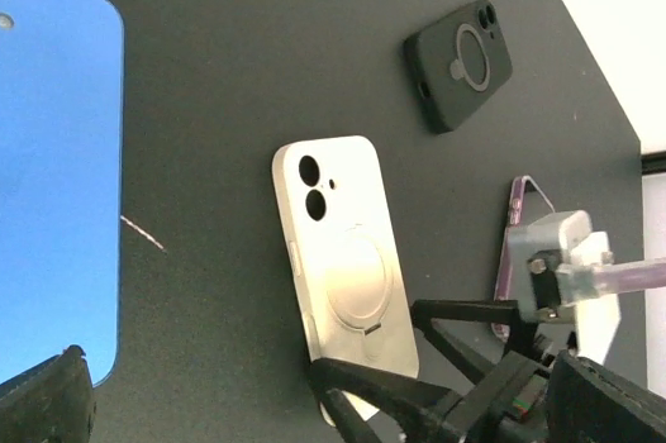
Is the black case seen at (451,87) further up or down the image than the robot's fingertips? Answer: up
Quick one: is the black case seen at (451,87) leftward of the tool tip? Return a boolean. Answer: false
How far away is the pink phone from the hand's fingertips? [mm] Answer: 401
